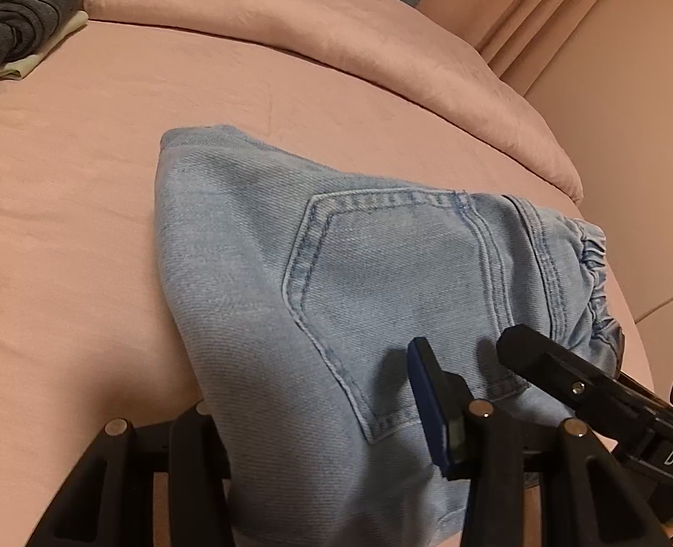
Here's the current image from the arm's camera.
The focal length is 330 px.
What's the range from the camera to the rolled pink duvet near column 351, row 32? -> Around 29.7 cm.
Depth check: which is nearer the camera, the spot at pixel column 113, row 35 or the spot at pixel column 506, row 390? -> Closer: the spot at pixel column 506, row 390
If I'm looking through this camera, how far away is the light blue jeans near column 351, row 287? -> About 13.5 cm from the camera.
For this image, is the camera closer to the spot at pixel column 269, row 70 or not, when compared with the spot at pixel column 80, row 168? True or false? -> false
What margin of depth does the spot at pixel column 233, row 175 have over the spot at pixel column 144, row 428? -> About 5.4 cm further away.
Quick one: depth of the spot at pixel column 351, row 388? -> 11.8 cm.
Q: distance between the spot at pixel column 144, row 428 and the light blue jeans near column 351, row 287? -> ~9.4 cm
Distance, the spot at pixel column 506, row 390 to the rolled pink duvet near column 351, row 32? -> About 37.2 cm.
